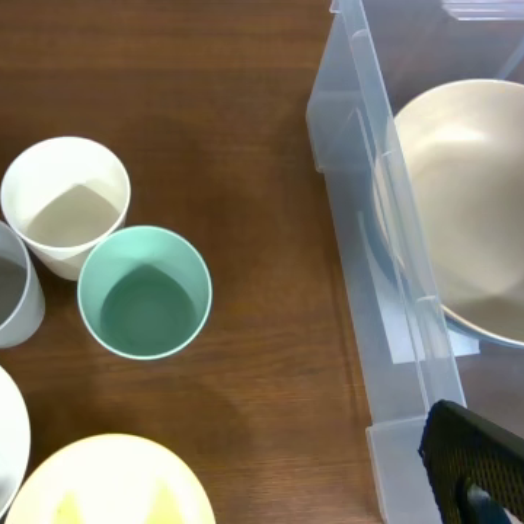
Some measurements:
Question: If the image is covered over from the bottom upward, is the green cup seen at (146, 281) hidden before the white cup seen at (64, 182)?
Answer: Yes

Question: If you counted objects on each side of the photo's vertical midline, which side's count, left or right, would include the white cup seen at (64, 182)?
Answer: Left

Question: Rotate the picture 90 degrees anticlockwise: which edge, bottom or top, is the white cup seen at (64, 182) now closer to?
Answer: Bottom

